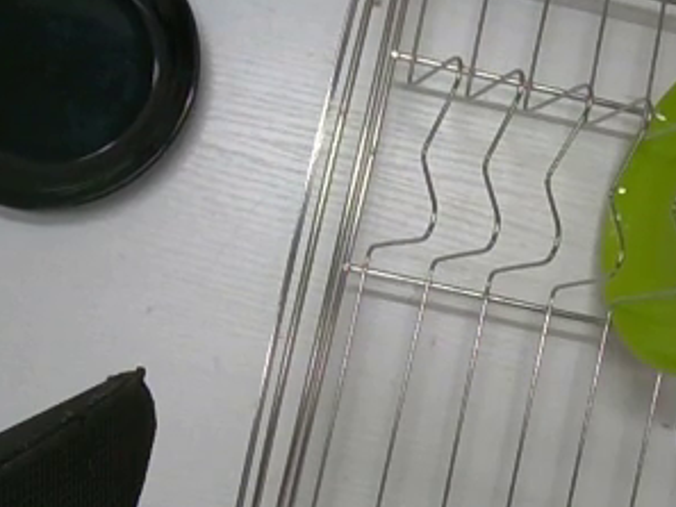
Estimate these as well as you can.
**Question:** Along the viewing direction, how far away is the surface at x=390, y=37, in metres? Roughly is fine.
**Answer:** Maybe 0.47 metres.

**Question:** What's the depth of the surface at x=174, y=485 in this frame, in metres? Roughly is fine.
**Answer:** That's 0.45 metres.

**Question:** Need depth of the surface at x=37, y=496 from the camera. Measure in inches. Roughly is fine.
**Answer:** Around 4 inches.

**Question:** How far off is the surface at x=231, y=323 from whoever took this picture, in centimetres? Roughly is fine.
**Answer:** Close to 46 centimetres.

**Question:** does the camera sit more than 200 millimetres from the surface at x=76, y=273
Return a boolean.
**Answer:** true

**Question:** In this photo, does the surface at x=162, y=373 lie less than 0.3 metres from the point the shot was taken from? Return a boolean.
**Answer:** false

